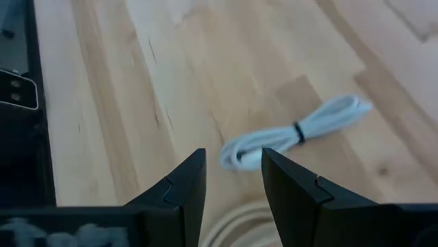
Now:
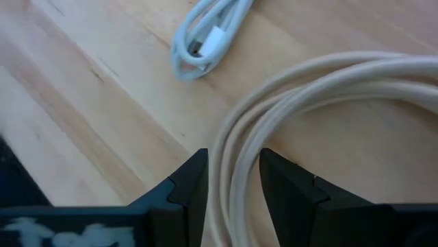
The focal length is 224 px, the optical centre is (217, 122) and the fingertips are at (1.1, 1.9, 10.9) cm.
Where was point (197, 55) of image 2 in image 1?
[239, 159]
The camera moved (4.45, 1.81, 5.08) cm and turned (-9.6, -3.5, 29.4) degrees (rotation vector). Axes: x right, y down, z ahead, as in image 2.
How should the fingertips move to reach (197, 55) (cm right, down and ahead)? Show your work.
Same point in image 1: (239, 159)
Lens distortion: small
Without the rotation = (239, 159) rotated by (9.6, 3.5, -29.4) degrees = (258, 104)
Disparity in x = 258 - 197 = 61 px
Pixels from centre = 258 - 217 = 41 px
Depth = (focal length · move right - pixels from centre · move ahead) / disparity = (224 · 4.45 - 41 · 5.08) / 61 = (996.8 - 208.28) / 61 = 788.52 / 61 = 12.9 cm
Right of the camera = (x - centre x) · depth / focal length = (197 - 217) · 12.9 / 224 = -1.2 cm
Down from the camera = (y - centre y) · depth / focal length = (55 - 122) · 12.9 / 224 = -3.9 cm
Offset = (right, down, depth) - fingertips = (-1.2, -3.9, 12.9) - (1.1, 1.9, 10.9) = (-2.3, -5.8, 2.0) cm
Between the fingers? no
